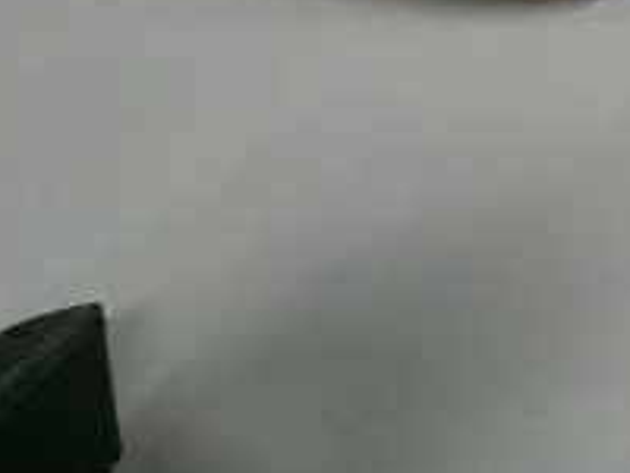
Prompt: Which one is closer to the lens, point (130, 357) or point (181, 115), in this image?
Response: point (130, 357)

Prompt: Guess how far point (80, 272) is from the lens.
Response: around 118 millimeters

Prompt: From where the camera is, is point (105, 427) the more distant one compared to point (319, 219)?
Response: nope

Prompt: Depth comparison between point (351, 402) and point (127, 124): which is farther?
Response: point (127, 124)

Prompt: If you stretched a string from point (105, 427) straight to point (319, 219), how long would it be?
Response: around 50 millimeters

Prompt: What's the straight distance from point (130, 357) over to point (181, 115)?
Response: around 47 millimeters

